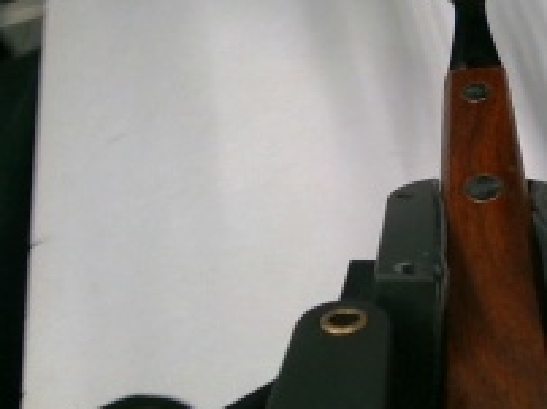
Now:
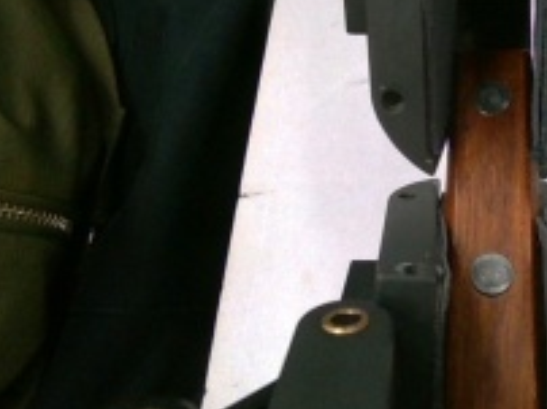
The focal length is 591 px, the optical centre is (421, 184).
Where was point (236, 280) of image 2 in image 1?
[35, 305]
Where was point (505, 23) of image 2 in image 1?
moved
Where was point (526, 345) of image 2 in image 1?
moved
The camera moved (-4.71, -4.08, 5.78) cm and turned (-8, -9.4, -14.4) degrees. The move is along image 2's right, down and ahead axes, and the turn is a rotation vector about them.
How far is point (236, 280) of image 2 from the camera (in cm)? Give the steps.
In image 1: (35, 305)
Lens distortion: small
Without the rotation = (35, 305) rotated by (8, 9.4, 14.4) degrees = (156, 136)
Shift in y = 136 − 280 = -144 px
Pixels from centre = 136 − 184 = -48 px
Depth = (focal length × move down − pixels from centre × move ahead) / shift = (591 × (-4.08) − (-48) × 5.78) / (-144) = (-2411.28 − (-277.44)) / (-144) = -2133.84 / (-144) = 14.8 cm
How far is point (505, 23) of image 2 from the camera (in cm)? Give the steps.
In image 1: it moved, so can't triangulate
Depth ≈ 9.5 cm
